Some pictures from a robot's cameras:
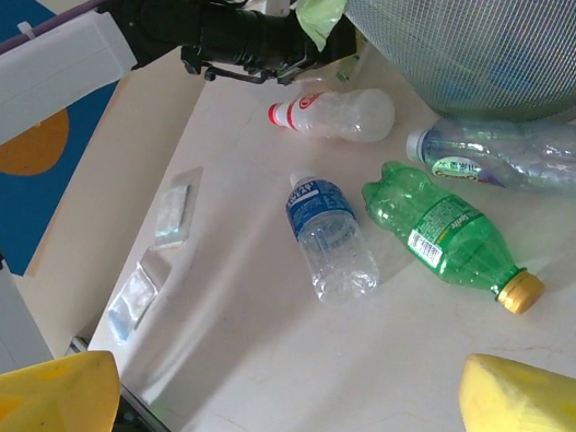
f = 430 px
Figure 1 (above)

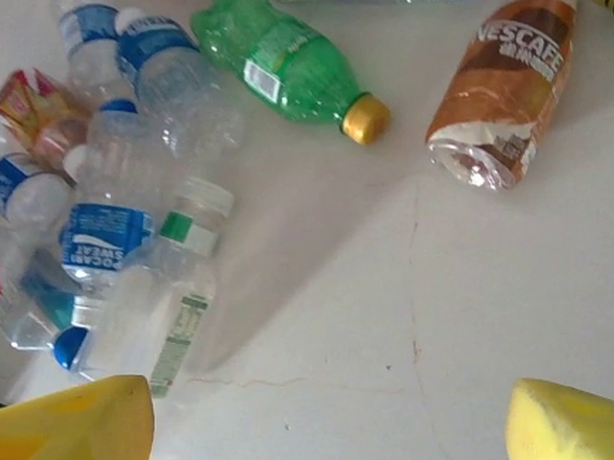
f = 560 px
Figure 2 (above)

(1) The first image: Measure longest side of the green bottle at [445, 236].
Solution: 155 mm or so.
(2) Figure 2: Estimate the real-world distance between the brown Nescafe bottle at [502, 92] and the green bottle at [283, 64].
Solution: About 142 mm, straight-line.
